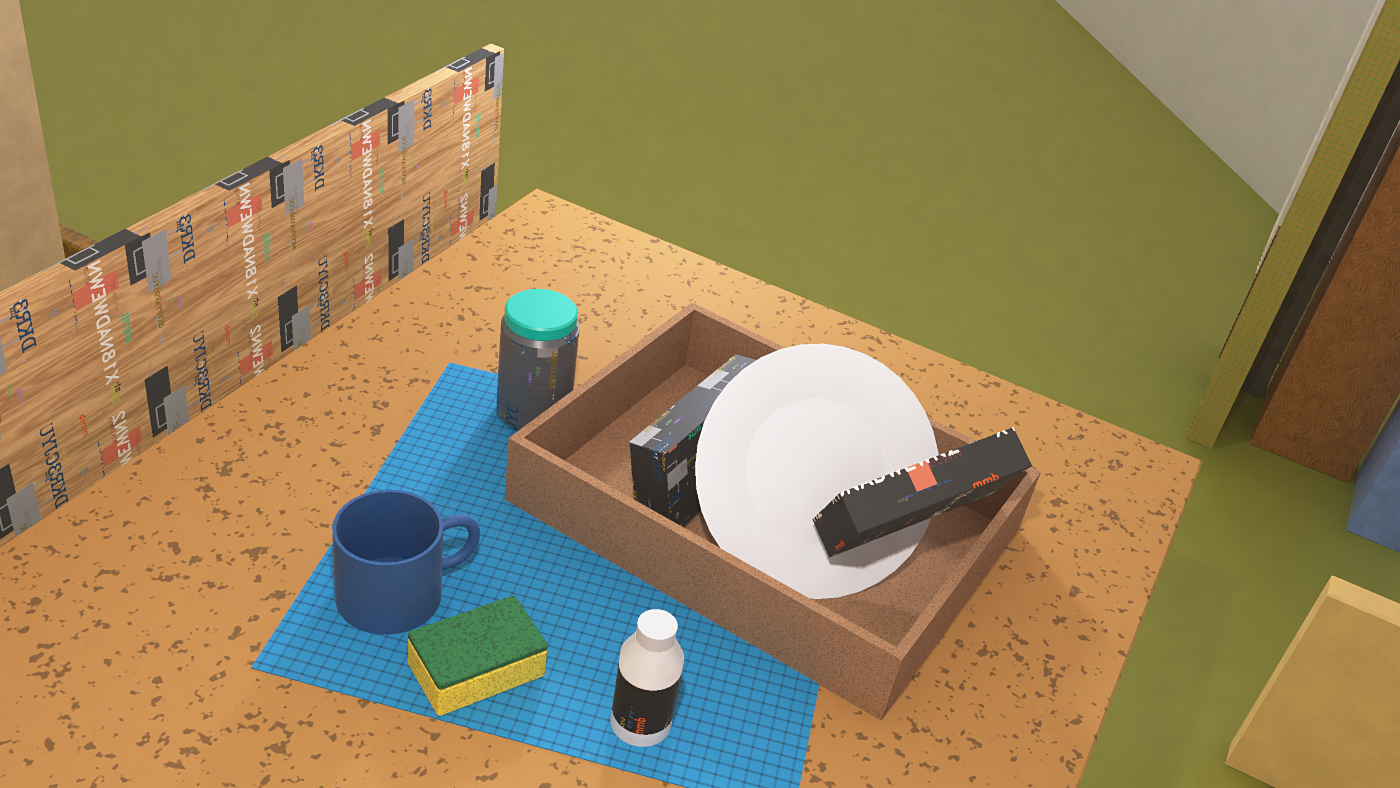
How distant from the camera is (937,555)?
1.271 meters

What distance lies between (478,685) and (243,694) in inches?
7.13

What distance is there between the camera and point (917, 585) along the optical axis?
4.054 ft

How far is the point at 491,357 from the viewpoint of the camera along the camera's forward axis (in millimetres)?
1424

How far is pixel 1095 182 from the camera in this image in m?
3.951

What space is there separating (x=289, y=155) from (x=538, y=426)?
41.2 cm

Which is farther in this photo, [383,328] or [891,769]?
[383,328]

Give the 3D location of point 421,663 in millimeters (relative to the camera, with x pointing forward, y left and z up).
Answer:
(1053, 218, -211)

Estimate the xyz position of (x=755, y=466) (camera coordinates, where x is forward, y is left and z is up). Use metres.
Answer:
(1.213, -0.050, -0.065)

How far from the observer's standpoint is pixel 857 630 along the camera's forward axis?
1.082m

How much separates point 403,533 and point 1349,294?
2269 millimetres

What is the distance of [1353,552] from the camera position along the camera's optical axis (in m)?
2.775

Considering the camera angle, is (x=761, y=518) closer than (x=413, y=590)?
No

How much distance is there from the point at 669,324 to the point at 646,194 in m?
2.204

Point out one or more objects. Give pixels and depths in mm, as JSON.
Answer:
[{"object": "sponge", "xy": [476, 654], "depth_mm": 1057}, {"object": "plate", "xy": [803, 458], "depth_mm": 1223}]

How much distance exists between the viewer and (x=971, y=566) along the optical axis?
116.1cm

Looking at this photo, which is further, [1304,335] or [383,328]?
[1304,335]

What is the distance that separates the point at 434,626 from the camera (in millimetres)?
1074
